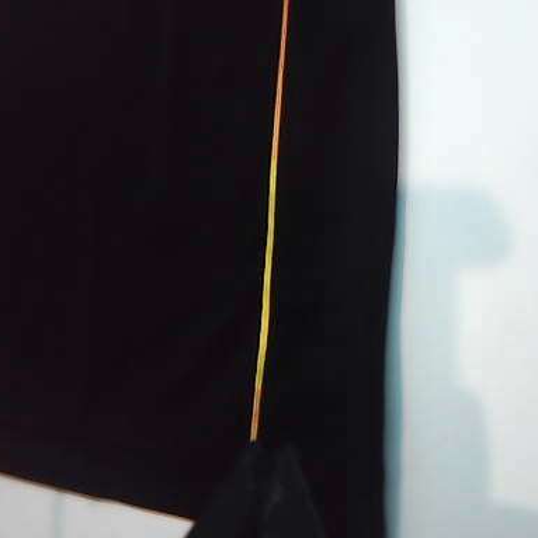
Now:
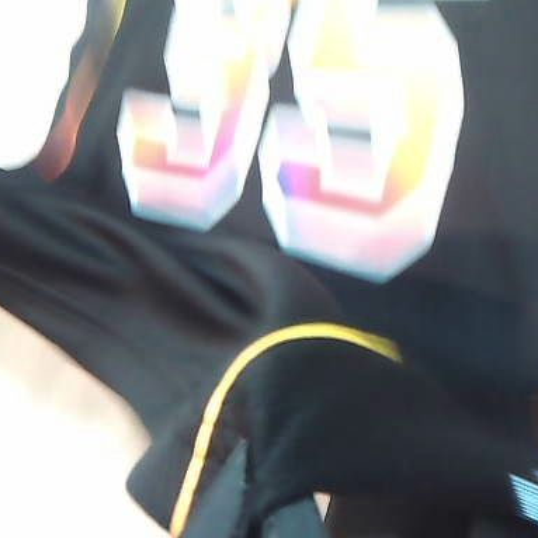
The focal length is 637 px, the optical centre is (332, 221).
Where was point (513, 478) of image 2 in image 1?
out of view
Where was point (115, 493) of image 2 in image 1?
out of view
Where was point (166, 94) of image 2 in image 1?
out of view
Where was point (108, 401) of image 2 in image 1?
out of view
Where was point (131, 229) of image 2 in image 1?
out of view
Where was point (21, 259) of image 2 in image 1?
out of view
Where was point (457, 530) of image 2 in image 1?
out of view
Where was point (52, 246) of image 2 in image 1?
out of view
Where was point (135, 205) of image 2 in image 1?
out of view
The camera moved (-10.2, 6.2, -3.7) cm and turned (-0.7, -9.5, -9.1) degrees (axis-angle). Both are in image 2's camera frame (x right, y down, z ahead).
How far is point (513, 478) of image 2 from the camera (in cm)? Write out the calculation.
Same point in image 1: out of view, so can't triangulate
Depth ≈ 21.9 cm
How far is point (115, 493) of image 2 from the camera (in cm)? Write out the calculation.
Same point in image 1: out of view, so can't triangulate
Depth ≈ 35.5 cm
